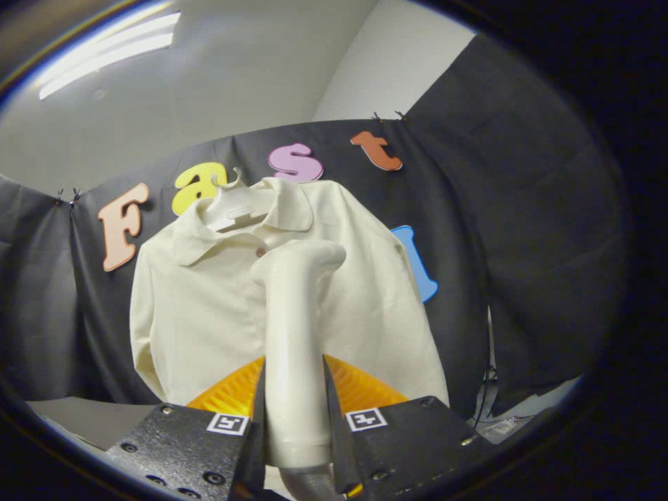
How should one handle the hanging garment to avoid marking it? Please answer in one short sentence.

Hold it lightly by the hanger or the edges with clean grippers or hands, and avoid pulling on the fabric.

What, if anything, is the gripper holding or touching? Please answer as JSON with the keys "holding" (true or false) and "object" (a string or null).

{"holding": true, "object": "cream handheld appliance resembling a garment steamer"}

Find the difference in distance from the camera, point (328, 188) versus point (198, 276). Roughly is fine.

approx. 14 centimeters

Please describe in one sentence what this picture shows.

A gripper holds a cream-coloured handheld appliance in front of a cream collared shirt on a hanger, with colourful letters on a black curtain behind it.

